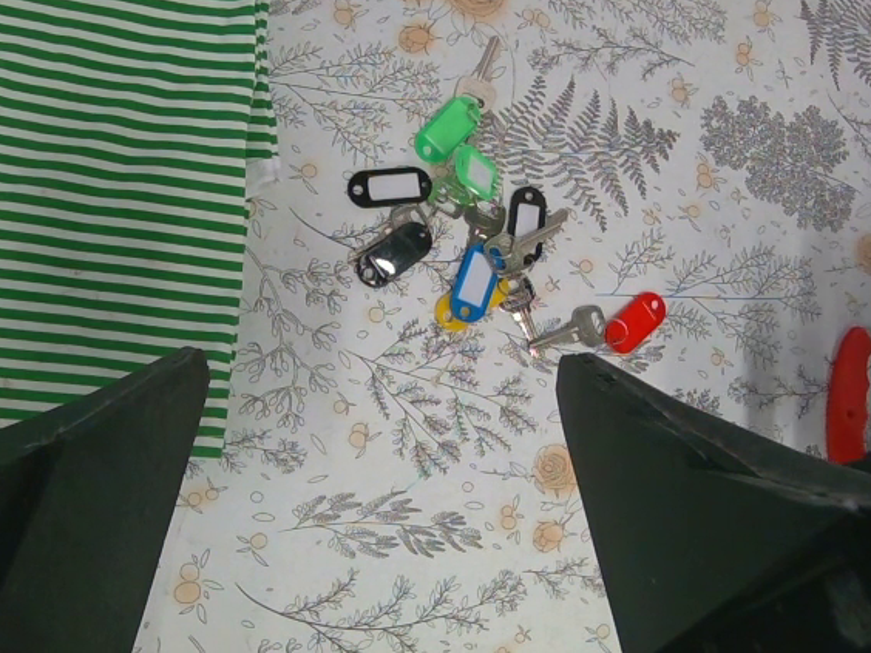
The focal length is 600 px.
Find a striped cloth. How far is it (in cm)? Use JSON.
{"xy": [84, 98], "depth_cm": 30.7}
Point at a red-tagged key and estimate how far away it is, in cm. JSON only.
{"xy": [643, 314], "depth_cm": 36.8}
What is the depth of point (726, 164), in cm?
39.9
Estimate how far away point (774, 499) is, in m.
0.068
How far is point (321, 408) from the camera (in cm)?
32.6
